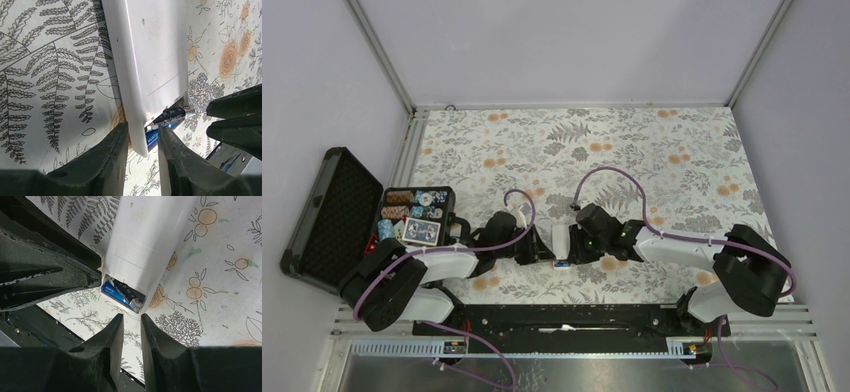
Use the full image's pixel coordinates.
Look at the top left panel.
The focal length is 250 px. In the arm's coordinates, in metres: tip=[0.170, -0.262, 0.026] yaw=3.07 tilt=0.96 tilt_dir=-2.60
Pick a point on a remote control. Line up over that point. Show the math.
Remote control: pixel (150, 31)
Spot straight below the gripper: (139, 130)
Error right in the picture ≈ 0.005 m
Error up in the picture ≈ 0.059 m
Picture right, in the arm's axes = (cos(yaw), sin(yaw)) = (cos(3.07), sin(3.07)) = (-0.997, 0.072)
Picture up, in the arm's axes = (-sin(yaw), cos(yaw)) = (-0.072, -0.997)
Move = error right × picture right + error up × picture up = 0.005 × (-0.997, 0.072) + 0.059 × (-0.072, -0.997) = (-0.009, -0.058) m
Goal = tip + move = (0.170, -0.262) + (-0.009, -0.058) = (0.161, -0.320) m
Length of the move = √((-0.009)² + (-0.058)²) = 0.059 m
Lined up already (within 0.02 m)? 0.059 ≥ 0.02, so no
